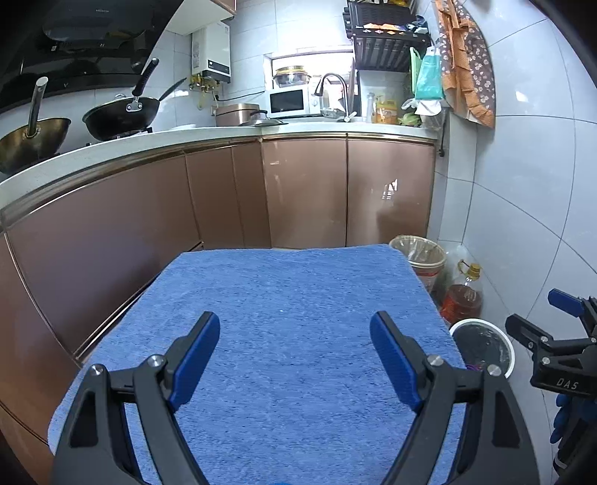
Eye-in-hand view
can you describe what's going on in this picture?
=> a wide view of a small kitchen with shiny brown cabinets and pans along the counter, with black and blue gripper jaws over a cloth-covered surface in front.
From the camera, how far is the point at x=347, y=104? I need it in centimeters. Roughly is fine. Tell me briefly.
=> Maybe 129 cm.
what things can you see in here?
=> pans, cabinets, microwave, faucet, dish rack, apron, bins, oil bottle, blue cloth, grippers
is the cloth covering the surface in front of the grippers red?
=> no, it's blue
